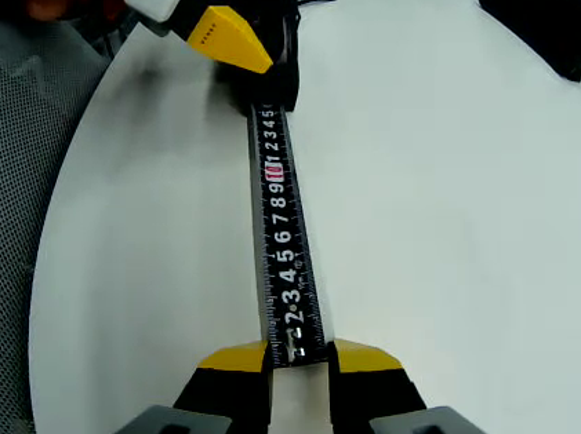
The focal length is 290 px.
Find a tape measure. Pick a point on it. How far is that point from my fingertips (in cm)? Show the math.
Where the fingertips would meet: at (300, 336), depth: about 12.5 cm
Tape measure: at (290, 307), depth: about 12.2 cm
Forward = object depth - fingertip depth = 12.2 - 12.5 = -0.3 cm
Right of the fingertips: about -0.4 cm
Down from the fingertips: about -1.6 cm
Distance = sqrt(forward^2 + right^2 + down^2) = sqrt((-0.3)^2 + (-0.4)^2 + (-1.6)^2) = 1.7 cm
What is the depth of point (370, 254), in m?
0.148
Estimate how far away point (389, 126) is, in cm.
19.4
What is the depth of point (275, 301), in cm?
12.3
